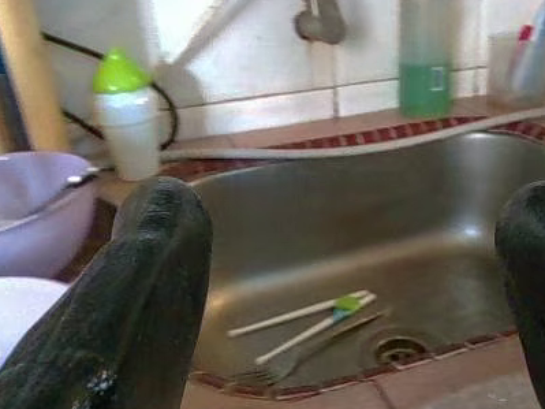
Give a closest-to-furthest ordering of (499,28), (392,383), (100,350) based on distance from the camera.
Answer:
1. (100,350)
2. (392,383)
3. (499,28)

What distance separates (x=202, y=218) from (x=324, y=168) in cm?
47.3

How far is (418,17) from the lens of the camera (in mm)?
583

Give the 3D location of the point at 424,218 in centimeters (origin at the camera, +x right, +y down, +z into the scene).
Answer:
(17.5, 1.6, 62.3)

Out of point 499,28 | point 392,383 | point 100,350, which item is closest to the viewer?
point 100,350

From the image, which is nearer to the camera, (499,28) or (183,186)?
(183,186)

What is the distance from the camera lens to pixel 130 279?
7.2 centimetres

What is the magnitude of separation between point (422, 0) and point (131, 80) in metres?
0.32

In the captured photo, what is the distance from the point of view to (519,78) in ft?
2.00

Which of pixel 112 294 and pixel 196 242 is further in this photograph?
pixel 196 242

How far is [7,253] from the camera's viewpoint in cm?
29.4

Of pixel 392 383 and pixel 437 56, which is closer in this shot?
pixel 392 383

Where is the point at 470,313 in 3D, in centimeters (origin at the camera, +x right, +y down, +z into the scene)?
(20.1, 11.1, 54.6)

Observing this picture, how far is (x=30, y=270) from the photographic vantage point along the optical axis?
305 millimetres

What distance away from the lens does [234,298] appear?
569 millimetres

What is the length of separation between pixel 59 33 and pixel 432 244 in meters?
0.45

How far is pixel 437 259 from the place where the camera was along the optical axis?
0.62 metres

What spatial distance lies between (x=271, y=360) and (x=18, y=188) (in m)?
0.26

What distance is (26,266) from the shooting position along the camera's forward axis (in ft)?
0.99

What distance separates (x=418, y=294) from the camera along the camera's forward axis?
57.9cm

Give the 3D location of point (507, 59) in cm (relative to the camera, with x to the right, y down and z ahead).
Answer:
(27.0, -16.7, 61.0)

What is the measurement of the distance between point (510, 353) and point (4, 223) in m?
0.33

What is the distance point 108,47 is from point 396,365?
0.44 meters
